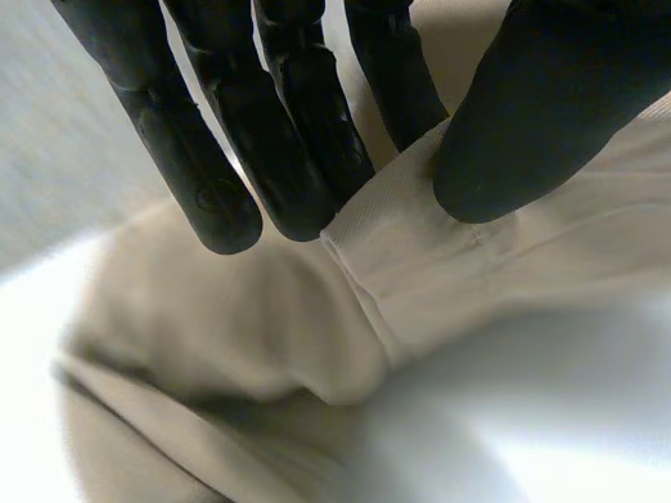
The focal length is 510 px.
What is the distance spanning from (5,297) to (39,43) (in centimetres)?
27.6

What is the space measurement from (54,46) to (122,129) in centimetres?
10.9

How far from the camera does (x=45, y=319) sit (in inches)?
17.69

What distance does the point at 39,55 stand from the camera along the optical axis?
22.14 inches

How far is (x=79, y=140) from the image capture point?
606 mm

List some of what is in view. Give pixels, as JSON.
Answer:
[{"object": "shorts", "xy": [465, 266]}]

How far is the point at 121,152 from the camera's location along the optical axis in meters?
0.630

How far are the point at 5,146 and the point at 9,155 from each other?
0.010m

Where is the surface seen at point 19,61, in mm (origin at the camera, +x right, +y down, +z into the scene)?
(-340, -206, 557)

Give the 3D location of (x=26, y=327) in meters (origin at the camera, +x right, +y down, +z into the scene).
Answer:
(-0.266, 0.065, 0.448)

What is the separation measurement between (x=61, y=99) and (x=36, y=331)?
28.9cm

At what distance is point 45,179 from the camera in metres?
0.603

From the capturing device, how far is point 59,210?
620 mm

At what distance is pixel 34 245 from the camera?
61.9cm

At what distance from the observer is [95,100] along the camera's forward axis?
1.971 feet
